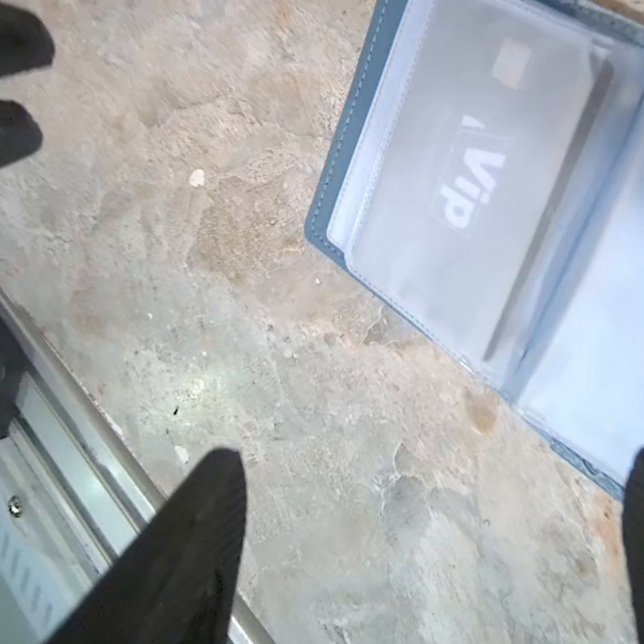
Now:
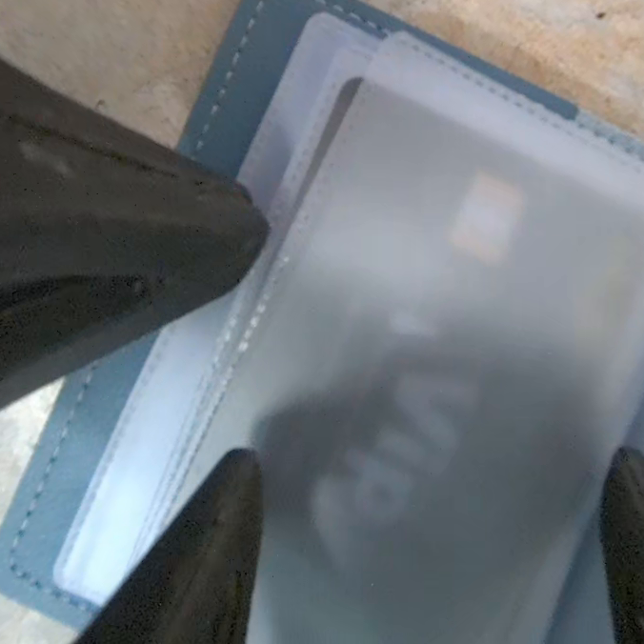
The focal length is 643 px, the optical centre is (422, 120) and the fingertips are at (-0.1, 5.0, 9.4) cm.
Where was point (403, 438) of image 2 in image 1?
[468, 182]
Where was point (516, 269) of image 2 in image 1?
[527, 91]
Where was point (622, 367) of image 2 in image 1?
[588, 151]
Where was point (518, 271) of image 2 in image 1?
[528, 93]
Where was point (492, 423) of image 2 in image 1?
[514, 177]
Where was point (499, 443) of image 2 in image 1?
[518, 188]
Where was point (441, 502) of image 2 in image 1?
[487, 219]
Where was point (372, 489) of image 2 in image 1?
[454, 208]
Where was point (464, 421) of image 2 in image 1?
[499, 175]
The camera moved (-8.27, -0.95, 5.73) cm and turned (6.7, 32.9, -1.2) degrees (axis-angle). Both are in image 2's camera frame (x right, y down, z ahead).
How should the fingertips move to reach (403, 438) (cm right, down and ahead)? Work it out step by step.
In image 1: (468, 182)
Lens distortion: small
With the camera's turn undone = (468, 182) rotated by (-6.7, -32.9, 1.2) degrees = (62, 272)
Parallax in x = 62 - 403 = -341 px
Pixels from centre = 62 - 422 = -360 px
Depth = (focal length * move right - pixels from centre * move ahead) / parallax = (643 * (-8.27) - (-360) * 5.73) / (-341) = (-5317.61 - (-2062.8)) / (-341) = -3254.81 / (-341) = 9.5 cm
Right of the camera: about -0.3 cm
Down from the camera: about 4.4 cm
Offset = (right, down, depth) - fingertips = (-0.3, 4.4, 9.5) - (-0.1, 5.0, 9.4) = (-0.2, -0.6, 0.1) cm
If I closed now, would that point be between the fingertips? yes
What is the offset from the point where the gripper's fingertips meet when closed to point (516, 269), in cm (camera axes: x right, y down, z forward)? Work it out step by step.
In image 1: (527, 91)
Lens distortion: small
With the camera's turn undone = (527, 91) rotated by (-6.7, -32.9, 1.2) degrees = (140, 167)
Parallax in x = 140 - 516 = -376 px
Pixels from centre = 140 - 422 = -282 px
Depth = (focal length * move right - pixels from centre * move ahead) / parallax = (643 * (-8.27) - (-282) * 5.73) / (-376) = (-5317.61 - (-1615.86)) / (-376) = -3701.75 / (-376) = 9.8 cm
Right of the camera: about 1.4 cm
Down from the camera: about 2.1 cm
Offset = (right, down, depth) - fingertips = (1.4, 2.1, 9.8) - (-0.1, 5.0, 9.4) = (1.5, -2.9, 0.4) cm
If I closed now, would that point be between the fingertips? no
